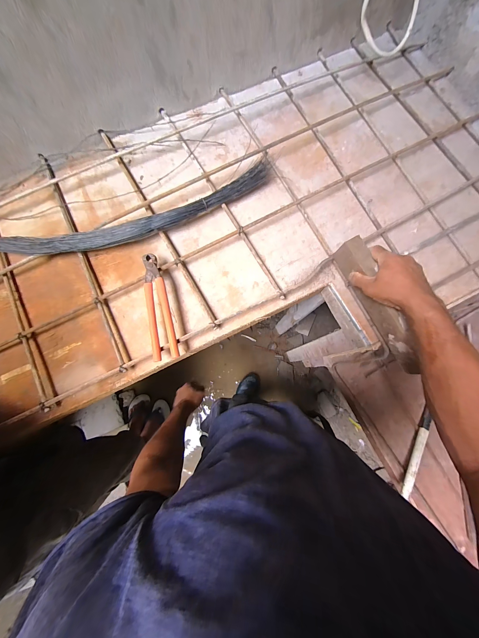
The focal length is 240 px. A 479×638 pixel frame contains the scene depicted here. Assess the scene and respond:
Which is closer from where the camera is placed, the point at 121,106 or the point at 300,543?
the point at 300,543

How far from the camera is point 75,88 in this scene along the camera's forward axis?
0.504 metres

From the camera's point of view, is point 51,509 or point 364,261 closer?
point 364,261

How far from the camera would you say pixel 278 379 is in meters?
1.415

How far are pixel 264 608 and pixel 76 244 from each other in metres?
0.609

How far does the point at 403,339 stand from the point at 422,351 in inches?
3.17

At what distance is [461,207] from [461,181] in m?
0.074

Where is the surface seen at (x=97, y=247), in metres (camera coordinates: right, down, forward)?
(-0.310, -0.155, 0.515)

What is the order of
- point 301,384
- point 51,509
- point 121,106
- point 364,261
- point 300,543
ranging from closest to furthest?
point 300,543 < point 364,261 < point 51,509 < point 121,106 < point 301,384

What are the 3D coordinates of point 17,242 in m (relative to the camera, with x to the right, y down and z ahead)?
(-0.464, -0.160, 0.494)

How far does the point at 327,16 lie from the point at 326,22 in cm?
1.0

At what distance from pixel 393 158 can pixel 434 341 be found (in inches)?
20.37

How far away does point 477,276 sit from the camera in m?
0.540

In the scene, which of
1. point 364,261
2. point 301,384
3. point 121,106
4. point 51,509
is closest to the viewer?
point 364,261

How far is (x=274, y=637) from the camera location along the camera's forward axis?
136 millimetres

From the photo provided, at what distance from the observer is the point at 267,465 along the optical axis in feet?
0.889

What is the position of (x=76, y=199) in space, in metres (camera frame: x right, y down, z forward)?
(-0.400, -0.293, 0.579)

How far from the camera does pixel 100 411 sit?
1300 mm

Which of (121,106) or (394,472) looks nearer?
(121,106)

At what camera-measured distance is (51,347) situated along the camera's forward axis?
1.681 ft

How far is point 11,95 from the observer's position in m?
0.471

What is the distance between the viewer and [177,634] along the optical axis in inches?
5.65

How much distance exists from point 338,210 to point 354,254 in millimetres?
195
